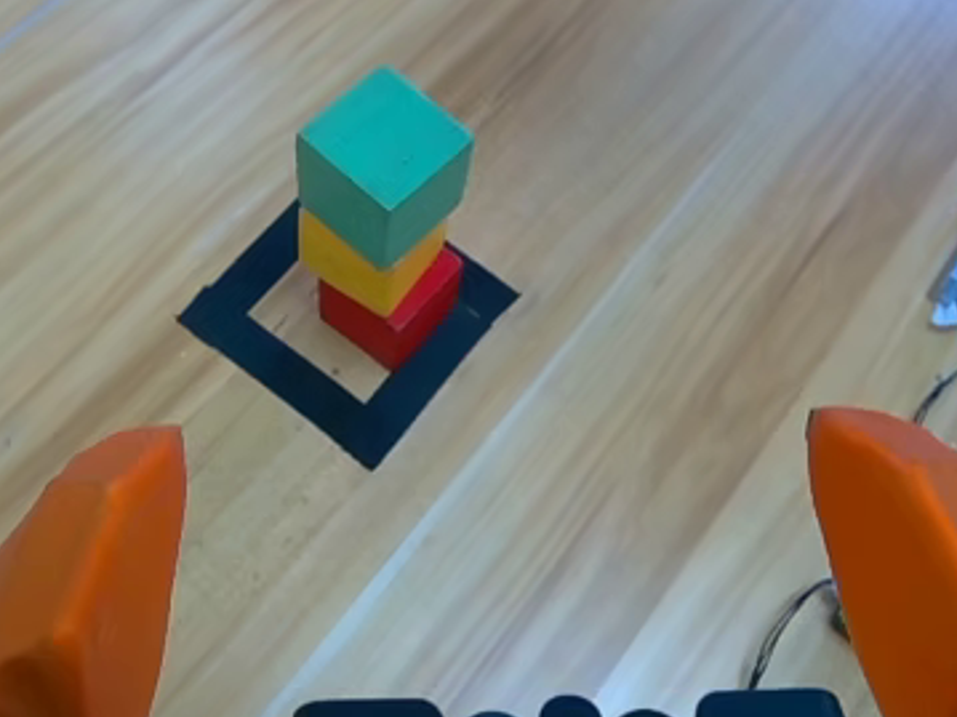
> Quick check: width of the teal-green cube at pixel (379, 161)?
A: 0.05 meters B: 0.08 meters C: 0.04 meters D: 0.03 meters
A
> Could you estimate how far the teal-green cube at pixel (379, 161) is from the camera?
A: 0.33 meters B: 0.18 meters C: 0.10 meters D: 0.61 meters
A
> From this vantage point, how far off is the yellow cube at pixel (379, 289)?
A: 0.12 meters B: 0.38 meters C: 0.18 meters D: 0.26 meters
B
